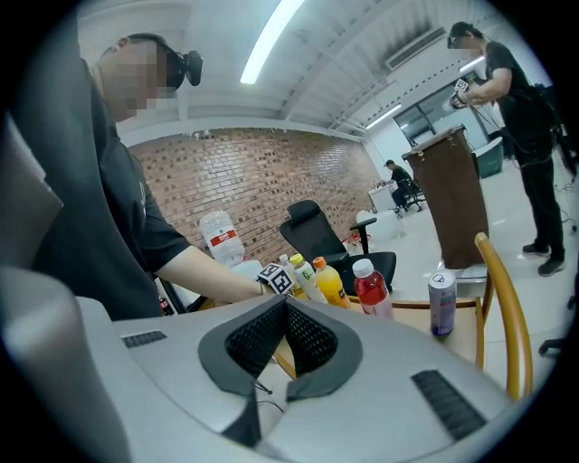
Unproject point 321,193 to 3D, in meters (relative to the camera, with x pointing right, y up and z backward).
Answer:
(0.534, 0.552, -2.104)

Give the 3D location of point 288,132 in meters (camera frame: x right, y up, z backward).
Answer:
(-0.002, 1.664, -2.094)

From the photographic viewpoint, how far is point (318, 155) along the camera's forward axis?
2.367 m

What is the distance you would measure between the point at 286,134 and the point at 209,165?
1.461m

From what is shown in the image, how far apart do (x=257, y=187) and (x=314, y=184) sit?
0.966 metres

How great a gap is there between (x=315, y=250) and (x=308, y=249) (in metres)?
0.058

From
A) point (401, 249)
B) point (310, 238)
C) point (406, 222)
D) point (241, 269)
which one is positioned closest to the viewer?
point (241, 269)

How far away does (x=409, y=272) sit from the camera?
1.088m

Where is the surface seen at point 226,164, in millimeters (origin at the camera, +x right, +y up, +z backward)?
(-707, 728, -1399)

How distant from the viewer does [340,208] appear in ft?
7.459

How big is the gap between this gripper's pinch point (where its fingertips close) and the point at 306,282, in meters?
0.343

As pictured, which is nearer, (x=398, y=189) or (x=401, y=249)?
(x=401, y=249)

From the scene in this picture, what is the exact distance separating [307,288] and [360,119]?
4.844 m

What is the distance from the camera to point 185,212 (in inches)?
42.77

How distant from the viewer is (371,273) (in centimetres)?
24.8

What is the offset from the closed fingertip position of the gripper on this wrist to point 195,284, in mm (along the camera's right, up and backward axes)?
(-214, -83, -168)

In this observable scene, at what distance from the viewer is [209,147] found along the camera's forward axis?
52.12 inches

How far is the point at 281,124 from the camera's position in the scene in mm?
2052

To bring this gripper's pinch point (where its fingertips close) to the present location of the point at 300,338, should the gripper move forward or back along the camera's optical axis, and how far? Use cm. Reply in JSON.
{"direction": "back", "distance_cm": 2.4}

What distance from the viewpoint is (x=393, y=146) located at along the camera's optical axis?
3.189m

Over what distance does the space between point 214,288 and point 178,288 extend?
622 mm

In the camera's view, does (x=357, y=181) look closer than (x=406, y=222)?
No

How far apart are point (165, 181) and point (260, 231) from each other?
1110mm

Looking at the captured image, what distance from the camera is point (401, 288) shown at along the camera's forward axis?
98.0 centimetres

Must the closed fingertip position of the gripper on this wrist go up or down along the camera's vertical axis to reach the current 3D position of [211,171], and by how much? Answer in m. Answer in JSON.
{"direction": "up", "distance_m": 0.658}

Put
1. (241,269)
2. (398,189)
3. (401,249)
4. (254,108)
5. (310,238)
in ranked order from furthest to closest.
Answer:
(398,189) > (254,108) > (401,249) > (310,238) > (241,269)
